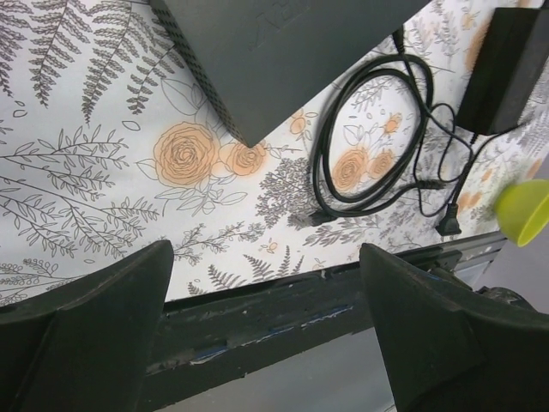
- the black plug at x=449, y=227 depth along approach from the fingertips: 18 cm.
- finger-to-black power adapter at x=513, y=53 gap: 29 cm.
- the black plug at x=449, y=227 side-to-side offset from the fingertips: 24 cm to the right.
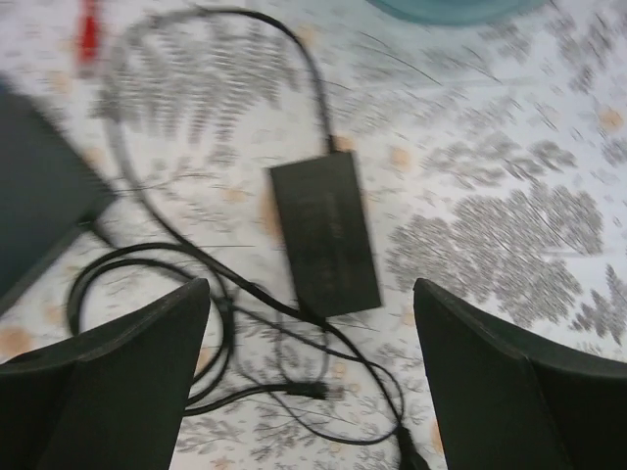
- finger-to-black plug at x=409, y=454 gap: 23 cm.
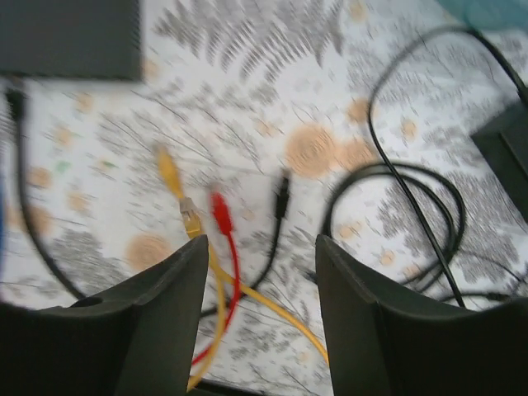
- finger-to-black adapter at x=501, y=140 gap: 23 cm.
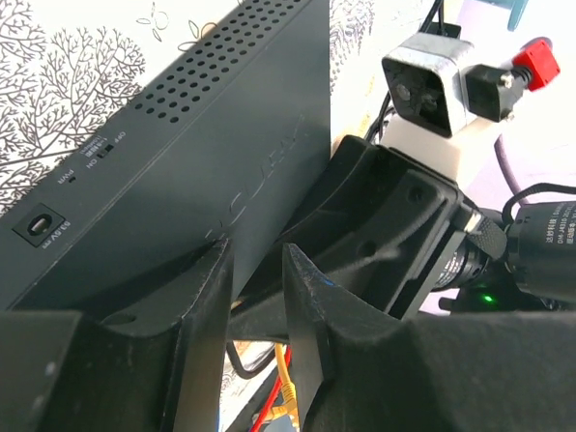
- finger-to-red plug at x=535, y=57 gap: 15 cm.
